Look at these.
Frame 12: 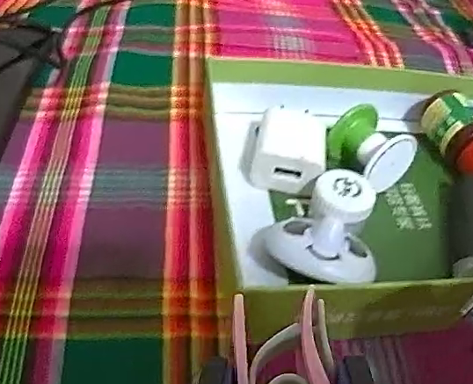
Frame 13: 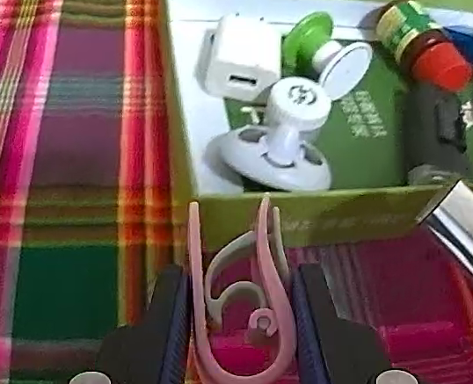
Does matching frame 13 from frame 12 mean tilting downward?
Yes.

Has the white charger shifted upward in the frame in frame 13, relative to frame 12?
Yes.

